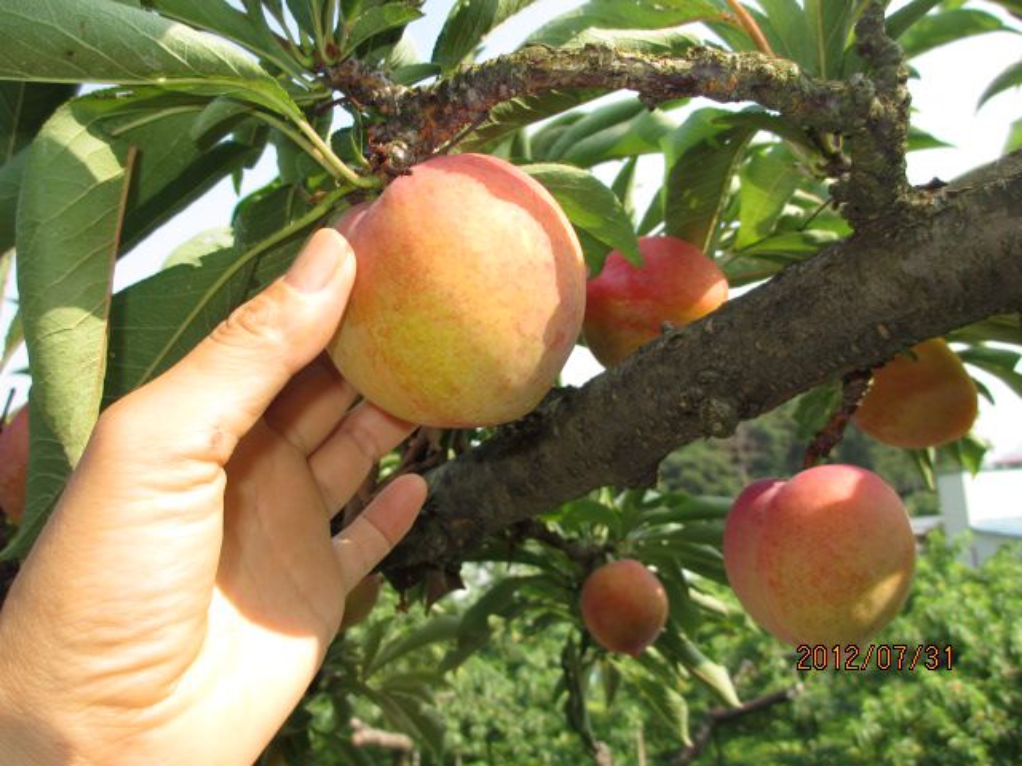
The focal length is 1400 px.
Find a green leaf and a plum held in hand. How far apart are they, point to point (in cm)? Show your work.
Green leaf: at (69, 300), depth ≈ 34.2 cm
Plum held in hand: at (460, 294), depth ≈ 33.4 cm
Difference in the image plane ≈ 9.6 cm
Depth difference = 34.2 − 33.4 = 0.8 cm
Distance = √(difference in the image plane² + depth difference²) = √(9.6² + 0.8²) = 9.6 cm
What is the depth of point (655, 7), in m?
0.450
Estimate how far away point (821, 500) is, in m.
0.463
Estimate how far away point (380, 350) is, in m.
0.342
